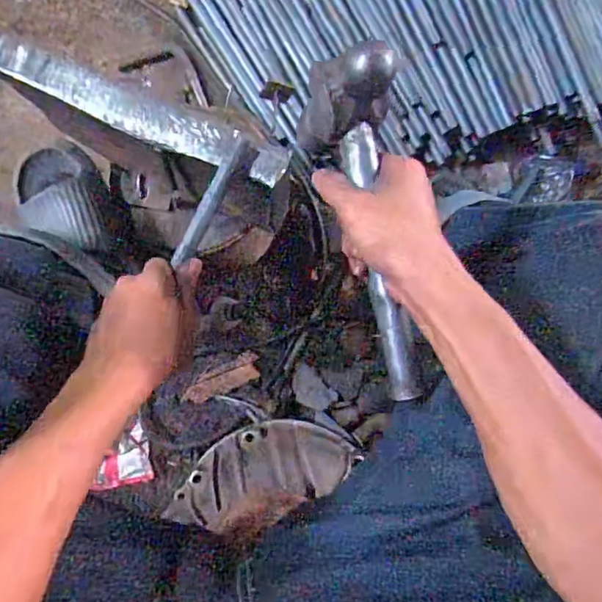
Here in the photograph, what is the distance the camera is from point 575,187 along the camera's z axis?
865 mm

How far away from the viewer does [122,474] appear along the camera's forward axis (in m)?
0.782

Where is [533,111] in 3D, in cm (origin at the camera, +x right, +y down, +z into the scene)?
(34.3, -27.9, 78.2)

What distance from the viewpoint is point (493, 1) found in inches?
31.22

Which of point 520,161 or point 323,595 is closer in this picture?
point 323,595

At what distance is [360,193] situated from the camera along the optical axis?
36.8 cm

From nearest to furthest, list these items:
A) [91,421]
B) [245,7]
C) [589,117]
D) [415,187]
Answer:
[91,421]
[415,187]
[589,117]
[245,7]

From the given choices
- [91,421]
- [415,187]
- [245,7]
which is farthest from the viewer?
[245,7]

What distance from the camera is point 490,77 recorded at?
31.20 inches

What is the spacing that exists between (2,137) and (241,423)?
1.865ft

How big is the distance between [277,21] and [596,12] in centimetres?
47.9

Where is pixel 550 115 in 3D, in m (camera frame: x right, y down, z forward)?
(0.370, -0.275, 0.785)

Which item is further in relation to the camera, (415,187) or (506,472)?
(415,187)

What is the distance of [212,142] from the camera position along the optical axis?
48.3cm

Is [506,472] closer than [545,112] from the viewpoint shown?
Yes

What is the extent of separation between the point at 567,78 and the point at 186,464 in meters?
0.801

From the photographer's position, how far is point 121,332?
37.7 cm

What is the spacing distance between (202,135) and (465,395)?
12.66 inches

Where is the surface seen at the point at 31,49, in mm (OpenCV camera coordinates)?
(-249, -232, 487)

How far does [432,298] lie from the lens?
0.343 meters

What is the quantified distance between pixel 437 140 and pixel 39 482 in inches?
28.54

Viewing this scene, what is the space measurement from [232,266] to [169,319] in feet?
1.422

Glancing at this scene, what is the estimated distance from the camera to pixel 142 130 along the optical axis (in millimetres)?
481
